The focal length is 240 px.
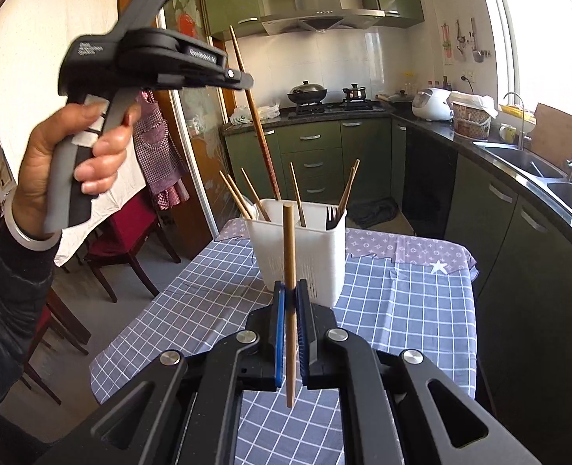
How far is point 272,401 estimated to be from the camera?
10.41 inches

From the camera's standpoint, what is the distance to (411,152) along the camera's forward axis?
134.0 cm

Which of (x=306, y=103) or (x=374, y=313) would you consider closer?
(x=374, y=313)

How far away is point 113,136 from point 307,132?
171.0 cm

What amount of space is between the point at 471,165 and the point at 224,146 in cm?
169.2

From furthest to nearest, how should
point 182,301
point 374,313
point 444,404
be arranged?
point 182,301, point 374,313, point 444,404

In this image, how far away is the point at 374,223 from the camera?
178.3 cm

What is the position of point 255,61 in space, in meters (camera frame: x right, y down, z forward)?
(-0.280, -1.560, 1.809)

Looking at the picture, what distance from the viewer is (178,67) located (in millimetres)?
128

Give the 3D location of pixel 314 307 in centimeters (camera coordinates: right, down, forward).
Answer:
(1.2, 3.2, 9.9)

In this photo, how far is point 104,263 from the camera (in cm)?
124.0

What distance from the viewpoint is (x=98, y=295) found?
5.005ft

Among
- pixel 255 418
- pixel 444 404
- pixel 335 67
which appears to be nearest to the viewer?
pixel 444 404

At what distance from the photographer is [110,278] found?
5.529ft

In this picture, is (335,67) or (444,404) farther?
(335,67)

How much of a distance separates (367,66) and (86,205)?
7.845 feet

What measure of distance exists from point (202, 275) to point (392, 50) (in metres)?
2.433

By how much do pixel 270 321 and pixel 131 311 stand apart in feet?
5.726

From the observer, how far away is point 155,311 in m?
0.425

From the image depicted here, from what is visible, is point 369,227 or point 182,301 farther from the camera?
point 369,227

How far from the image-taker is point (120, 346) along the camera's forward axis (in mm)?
352

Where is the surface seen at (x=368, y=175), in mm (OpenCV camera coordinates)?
(666, -464, 1855)

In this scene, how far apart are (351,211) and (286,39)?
1674 millimetres
